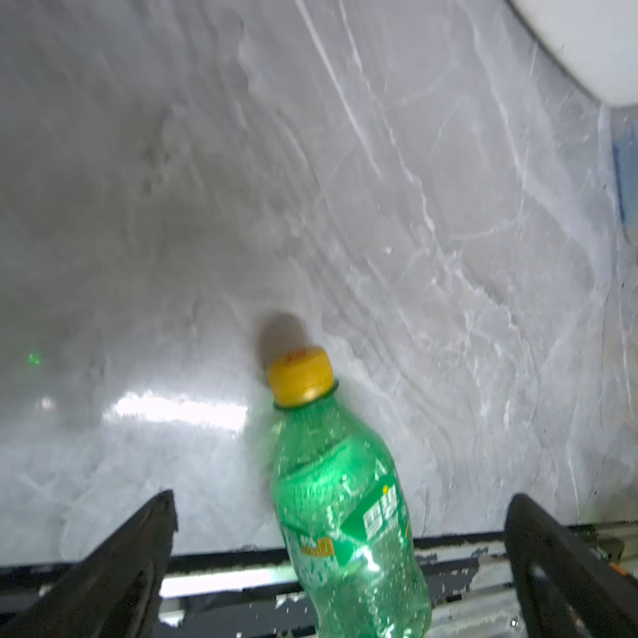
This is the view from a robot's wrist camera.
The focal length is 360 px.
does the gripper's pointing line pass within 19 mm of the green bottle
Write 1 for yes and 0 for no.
0
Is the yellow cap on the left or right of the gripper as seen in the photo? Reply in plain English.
The side of the gripper that the yellow cap is on is the left.
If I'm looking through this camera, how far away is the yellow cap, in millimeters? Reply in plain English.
From where the picture was taken, the yellow cap is about 155 mm away.
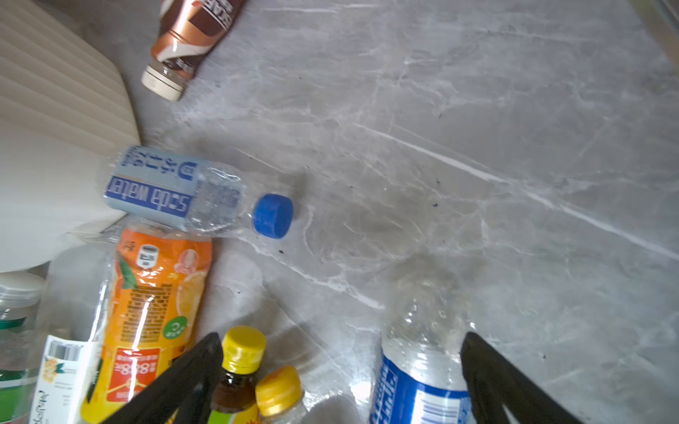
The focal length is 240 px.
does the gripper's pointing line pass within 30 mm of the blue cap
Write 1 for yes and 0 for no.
0
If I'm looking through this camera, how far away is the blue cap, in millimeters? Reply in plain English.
From where the picture was taken, the blue cap is about 176 mm away.
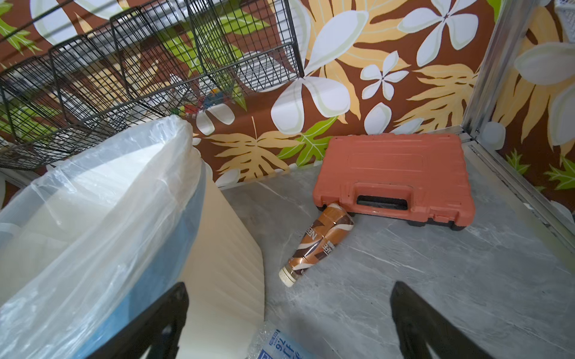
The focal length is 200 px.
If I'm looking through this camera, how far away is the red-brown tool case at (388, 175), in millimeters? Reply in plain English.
From where the picture was taken, the red-brown tool case is about 392 mm away.
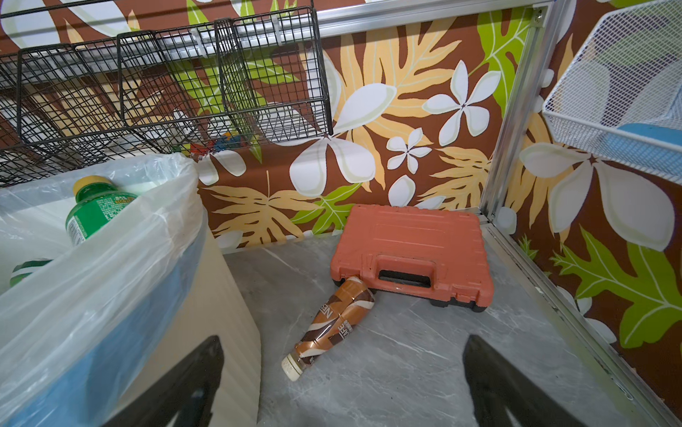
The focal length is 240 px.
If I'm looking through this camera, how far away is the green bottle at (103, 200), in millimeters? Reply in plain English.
From where the picture was taken, the green bottle at (103, 200) is about 211 mm away.
